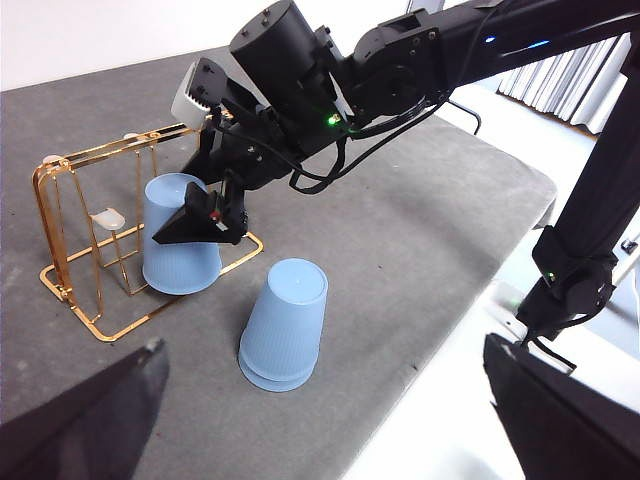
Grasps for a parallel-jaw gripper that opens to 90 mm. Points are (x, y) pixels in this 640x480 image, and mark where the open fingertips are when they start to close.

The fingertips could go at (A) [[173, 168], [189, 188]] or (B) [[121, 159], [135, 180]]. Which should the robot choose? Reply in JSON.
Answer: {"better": "B", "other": "misses"}

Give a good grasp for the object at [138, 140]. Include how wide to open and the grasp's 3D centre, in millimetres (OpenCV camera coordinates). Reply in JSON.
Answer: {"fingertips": [[109, 162], [129, 182]], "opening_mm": 36, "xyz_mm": [-201, -66, 441]}

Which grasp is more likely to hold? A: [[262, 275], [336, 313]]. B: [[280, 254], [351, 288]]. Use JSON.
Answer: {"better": "A", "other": "misses"}

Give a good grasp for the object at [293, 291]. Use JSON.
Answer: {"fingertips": [[248, 297], [333, 319]]}

